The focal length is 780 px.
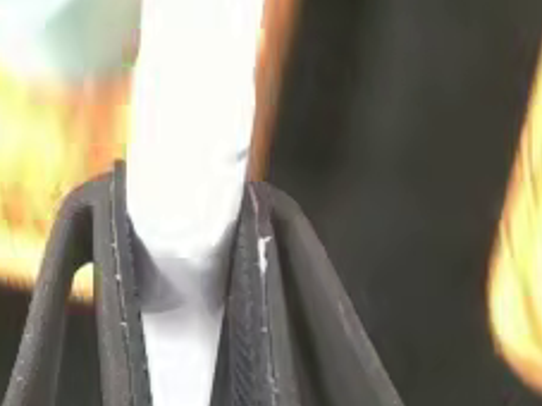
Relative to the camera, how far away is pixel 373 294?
0.28 metres

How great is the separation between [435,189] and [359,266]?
0.123 ft

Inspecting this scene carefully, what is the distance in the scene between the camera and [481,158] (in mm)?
290

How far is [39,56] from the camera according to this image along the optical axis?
26.3cm

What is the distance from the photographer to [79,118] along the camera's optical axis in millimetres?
306

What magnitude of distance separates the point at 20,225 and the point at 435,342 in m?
0.16

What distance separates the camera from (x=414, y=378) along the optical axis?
27.8cm

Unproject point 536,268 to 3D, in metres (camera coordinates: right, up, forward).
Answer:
(0.066, -0.017, 0.215)

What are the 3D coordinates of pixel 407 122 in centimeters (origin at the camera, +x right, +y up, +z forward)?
(4.7, 2.8, 29.5)

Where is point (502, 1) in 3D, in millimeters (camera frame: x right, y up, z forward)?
(80, 71, 300)

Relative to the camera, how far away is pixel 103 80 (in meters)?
0.30

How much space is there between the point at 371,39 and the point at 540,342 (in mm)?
134

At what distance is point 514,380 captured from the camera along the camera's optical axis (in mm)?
275

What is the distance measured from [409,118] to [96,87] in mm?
120

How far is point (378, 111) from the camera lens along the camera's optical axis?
0.974ft

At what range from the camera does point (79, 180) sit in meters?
0.30
